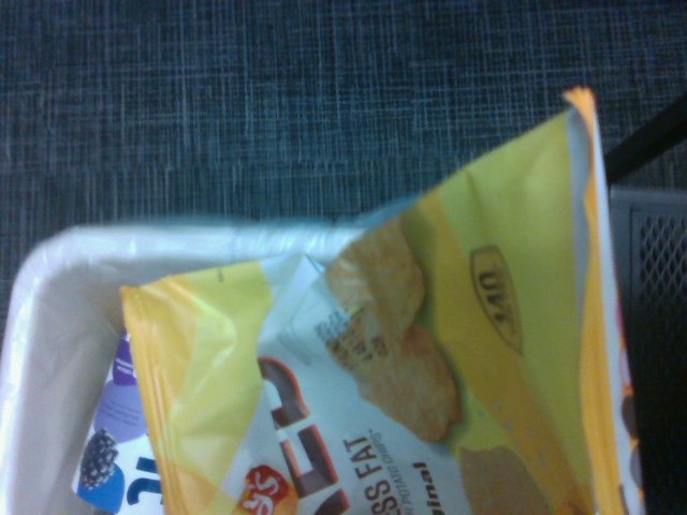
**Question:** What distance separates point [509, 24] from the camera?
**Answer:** ~41.3 cm

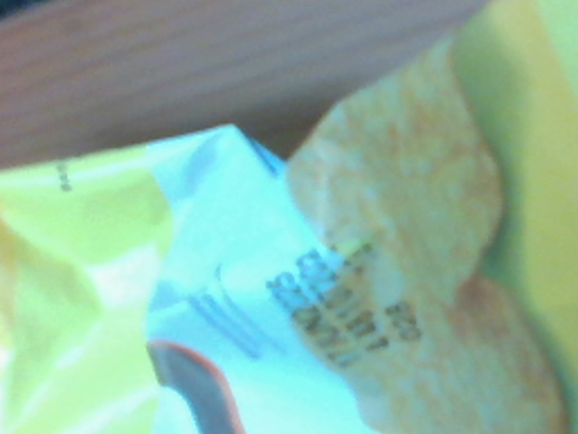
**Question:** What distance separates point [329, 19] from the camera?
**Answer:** ~19.3 cm

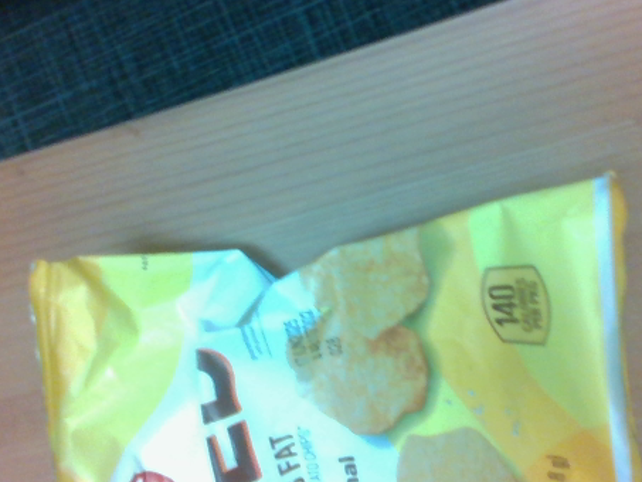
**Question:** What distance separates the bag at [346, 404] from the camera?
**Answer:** ~22.6 cm

